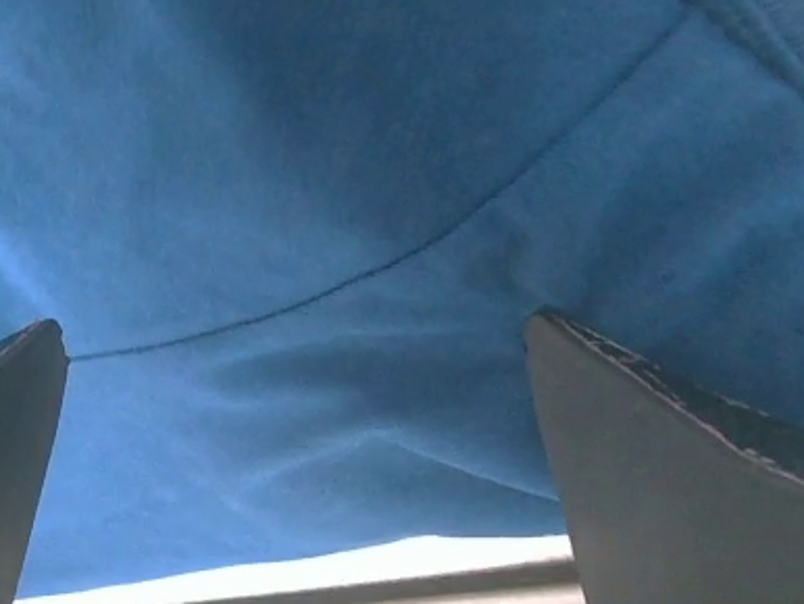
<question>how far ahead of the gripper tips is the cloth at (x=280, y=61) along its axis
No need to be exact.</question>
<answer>It's 0.03m.</answer>
